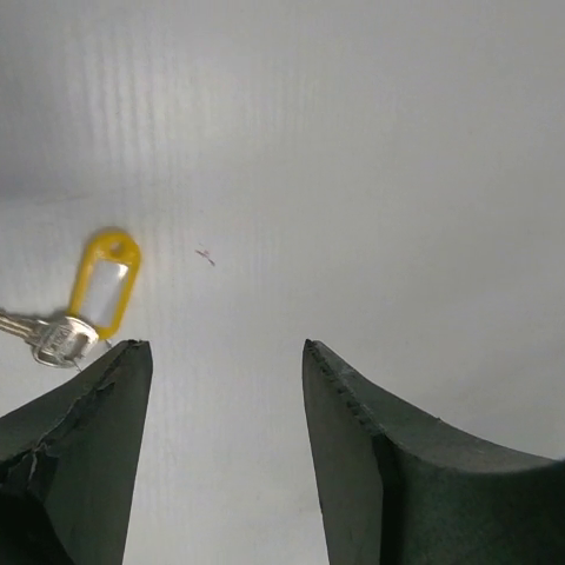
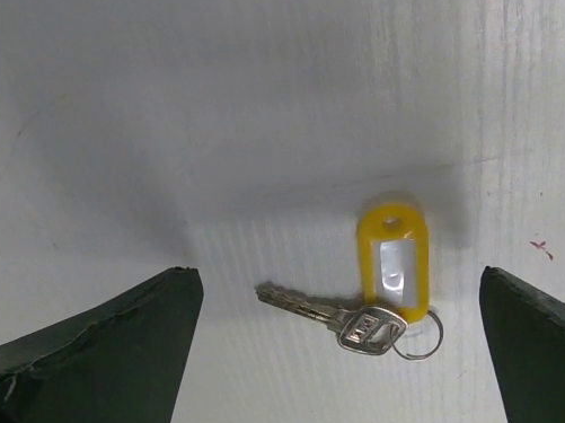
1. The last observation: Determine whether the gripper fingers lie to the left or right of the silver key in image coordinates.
left
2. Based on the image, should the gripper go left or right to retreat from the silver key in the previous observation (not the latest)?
right
